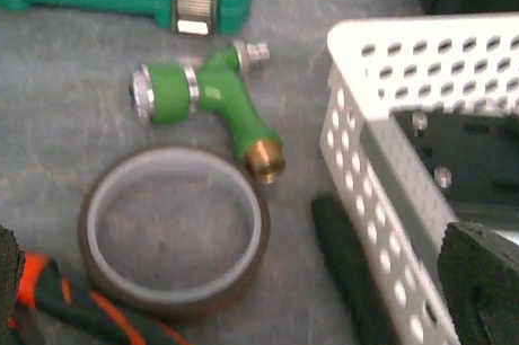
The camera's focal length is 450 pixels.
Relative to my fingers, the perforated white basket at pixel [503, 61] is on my right.
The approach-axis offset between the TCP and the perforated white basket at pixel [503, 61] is 180 mm.
